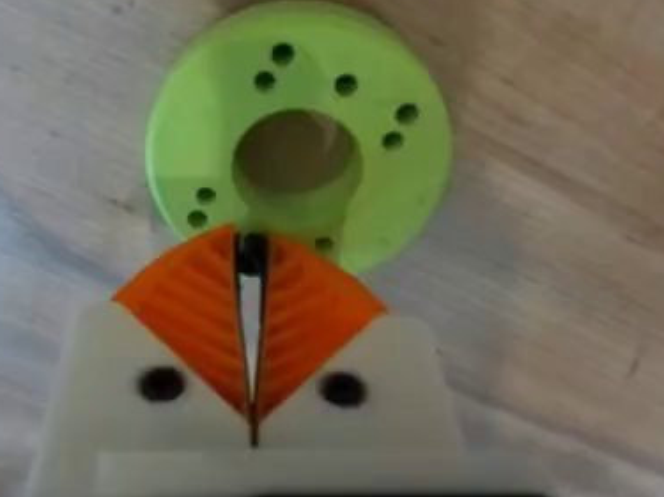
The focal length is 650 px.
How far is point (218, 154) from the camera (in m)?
0.19
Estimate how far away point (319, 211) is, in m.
0.20
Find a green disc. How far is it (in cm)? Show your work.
Pixel: (298, 66)
Edge pixels: (158, 99), (451, 160)
Span in pixels = sqrt((451 - 158)^2 + (160 - 99)^2) = 299 px
Real span ≈ 8.7 cm
Depth = focal length * real span / span in pixels = 650 * 8.7 / 299 = 18.9 cm
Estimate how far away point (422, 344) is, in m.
0.15
